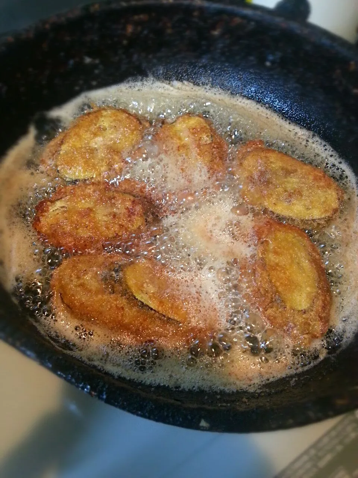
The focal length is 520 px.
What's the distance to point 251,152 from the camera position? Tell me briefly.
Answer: About 34.1 cm.
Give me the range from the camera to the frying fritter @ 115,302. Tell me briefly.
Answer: Estimated at 29.4 cm.
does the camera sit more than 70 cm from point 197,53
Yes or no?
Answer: No
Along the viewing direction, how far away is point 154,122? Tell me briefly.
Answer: About 35.7 cm from the camera.
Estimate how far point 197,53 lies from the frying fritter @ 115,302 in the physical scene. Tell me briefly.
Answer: Around 17.5 cm.
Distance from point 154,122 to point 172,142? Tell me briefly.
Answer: Around 2.5 cm.
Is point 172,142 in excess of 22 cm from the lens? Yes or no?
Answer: Yes
